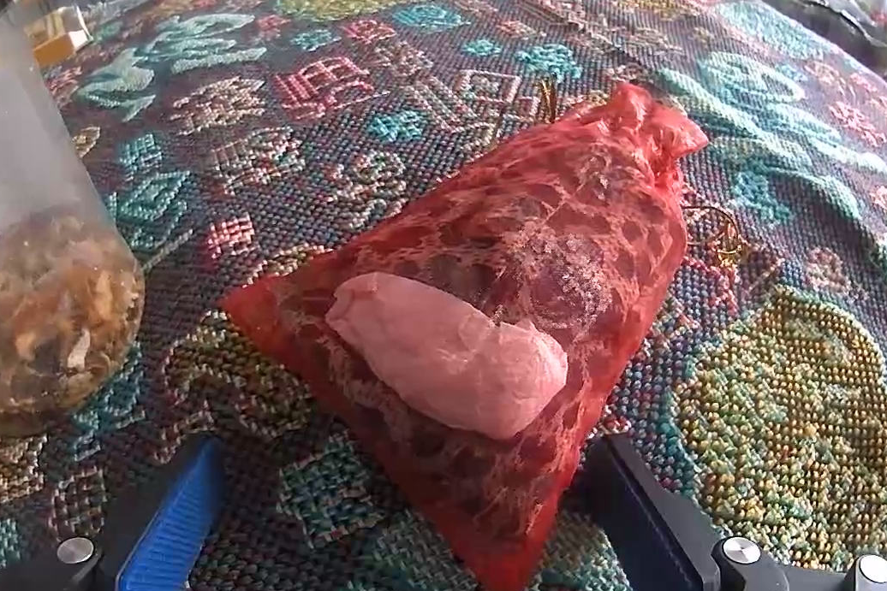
Question: What's the minimum gripper opening that fits around the pink wad, in centimetres? Answer in JSON.
Answer: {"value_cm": 2}

Question: Along whichever side is longest, how long is the pink wad, in centimetres? Answer in JSON.
Answer: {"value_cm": 5}

